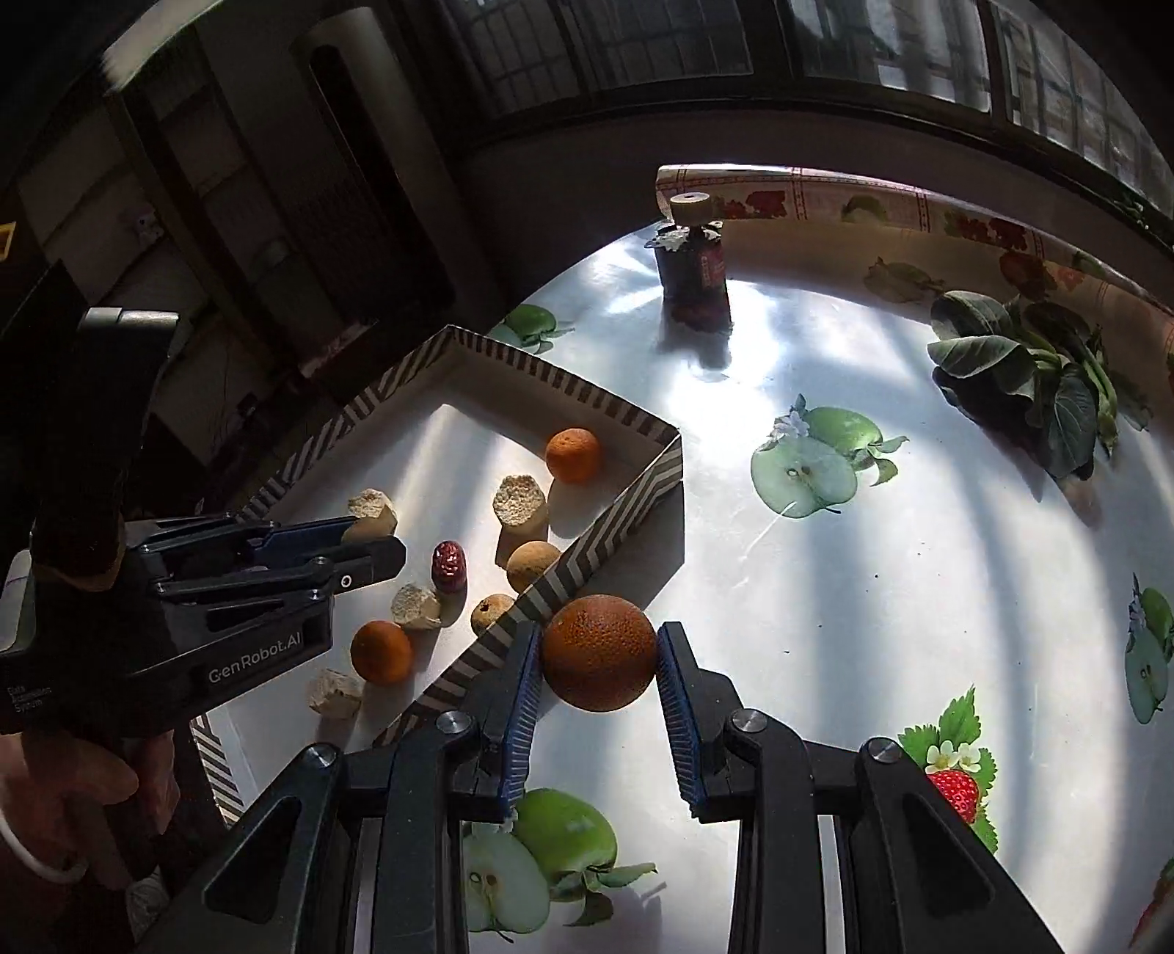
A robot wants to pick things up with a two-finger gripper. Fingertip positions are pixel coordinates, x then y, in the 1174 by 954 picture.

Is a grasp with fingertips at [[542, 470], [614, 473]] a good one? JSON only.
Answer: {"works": true}

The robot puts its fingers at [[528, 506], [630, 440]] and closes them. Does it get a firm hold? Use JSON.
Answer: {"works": false, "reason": "blocked"}

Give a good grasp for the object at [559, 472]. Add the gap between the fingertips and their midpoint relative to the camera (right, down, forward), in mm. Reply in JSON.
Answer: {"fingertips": [[553, 431], [609, 508]], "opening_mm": 70, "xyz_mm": [-7, -31, 253]}

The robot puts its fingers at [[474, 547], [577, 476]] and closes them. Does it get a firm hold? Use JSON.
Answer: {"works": false, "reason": "blocked"}

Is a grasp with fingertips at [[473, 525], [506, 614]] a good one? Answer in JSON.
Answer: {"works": false, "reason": "misses"}

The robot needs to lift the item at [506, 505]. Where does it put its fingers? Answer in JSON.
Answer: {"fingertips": [[485, 488], [571, 536]]}

